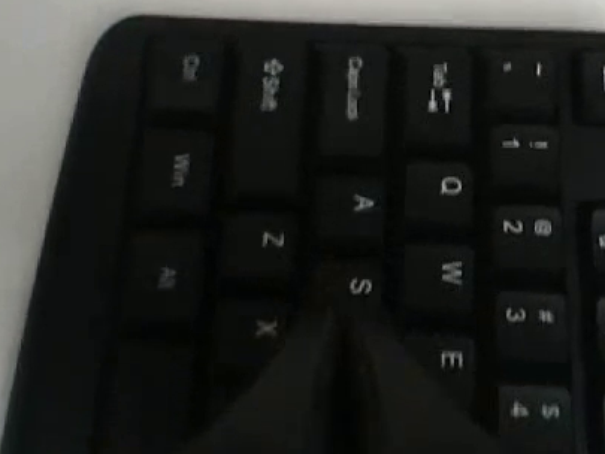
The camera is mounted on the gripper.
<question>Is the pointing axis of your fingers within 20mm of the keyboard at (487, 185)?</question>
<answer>No.</answer>
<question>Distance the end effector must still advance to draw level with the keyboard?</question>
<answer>Estimated 49mm.</answer>
